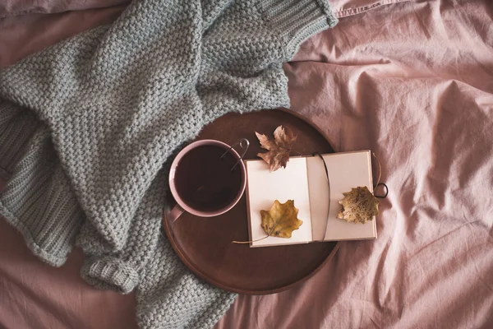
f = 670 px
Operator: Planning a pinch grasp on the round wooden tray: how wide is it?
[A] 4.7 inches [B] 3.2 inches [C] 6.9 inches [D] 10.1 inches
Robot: [D] 10.1 inches
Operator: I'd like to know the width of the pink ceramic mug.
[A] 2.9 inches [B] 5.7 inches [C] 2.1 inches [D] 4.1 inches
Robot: [D] 4.1 inches
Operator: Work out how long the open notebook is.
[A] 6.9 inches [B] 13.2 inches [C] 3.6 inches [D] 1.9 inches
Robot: [A] 6.9 inches
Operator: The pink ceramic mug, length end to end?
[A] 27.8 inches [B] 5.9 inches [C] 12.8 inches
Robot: [B] 5.9 inches
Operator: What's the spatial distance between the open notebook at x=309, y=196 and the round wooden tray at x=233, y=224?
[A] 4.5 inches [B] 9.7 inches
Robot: [A] 4.5 inches
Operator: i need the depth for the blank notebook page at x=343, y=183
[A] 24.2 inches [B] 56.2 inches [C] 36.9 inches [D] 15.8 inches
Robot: [C] 36.9 inches
